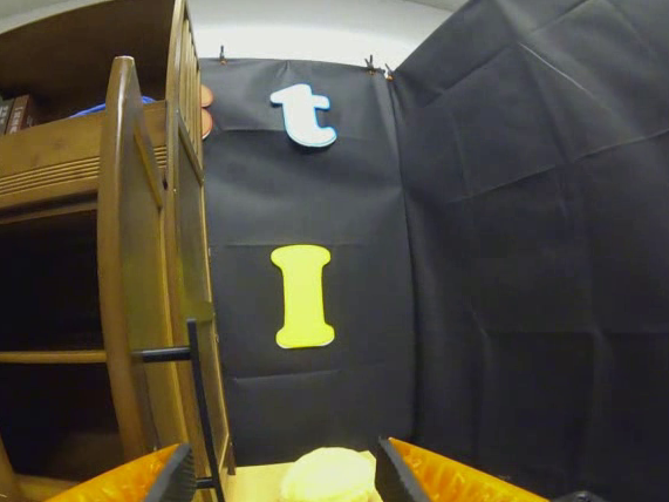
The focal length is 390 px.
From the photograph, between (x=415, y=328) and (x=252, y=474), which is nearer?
(x=252, y=474)

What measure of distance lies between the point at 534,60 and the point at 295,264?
86.8cm

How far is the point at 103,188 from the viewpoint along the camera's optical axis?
0.154m

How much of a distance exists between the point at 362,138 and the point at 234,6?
0.949 metres

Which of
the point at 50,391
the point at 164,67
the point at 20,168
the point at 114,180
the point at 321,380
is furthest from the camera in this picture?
the point at 321,380

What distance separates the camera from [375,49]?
138.6 cm

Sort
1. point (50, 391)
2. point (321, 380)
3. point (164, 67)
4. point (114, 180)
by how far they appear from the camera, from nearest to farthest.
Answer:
1. point (114, 180)
2. point (50, 391)
3. point (164, 67)
4. point (321, 380)

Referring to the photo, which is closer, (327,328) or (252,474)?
(252,474)

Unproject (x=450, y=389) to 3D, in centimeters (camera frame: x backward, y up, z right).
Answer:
(-94.9, -42.7, 33.7)

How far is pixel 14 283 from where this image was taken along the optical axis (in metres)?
0.614

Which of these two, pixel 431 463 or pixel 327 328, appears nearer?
pixel 431 463

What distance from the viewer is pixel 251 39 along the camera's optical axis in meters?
1.229

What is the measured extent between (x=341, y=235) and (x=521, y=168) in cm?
55.7

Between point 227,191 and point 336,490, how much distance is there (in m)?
0.877

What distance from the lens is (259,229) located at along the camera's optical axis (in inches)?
40.31

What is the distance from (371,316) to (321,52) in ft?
3.708

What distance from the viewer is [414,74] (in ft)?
3.693

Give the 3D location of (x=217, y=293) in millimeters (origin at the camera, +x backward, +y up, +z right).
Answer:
(-945, -127, -307)

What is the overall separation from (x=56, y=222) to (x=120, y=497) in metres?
0.509

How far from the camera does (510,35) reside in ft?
2.315

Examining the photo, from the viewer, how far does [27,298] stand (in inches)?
24.60

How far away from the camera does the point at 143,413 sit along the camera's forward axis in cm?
14.5

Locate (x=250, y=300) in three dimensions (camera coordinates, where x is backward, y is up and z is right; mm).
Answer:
(-974, -151, -224)
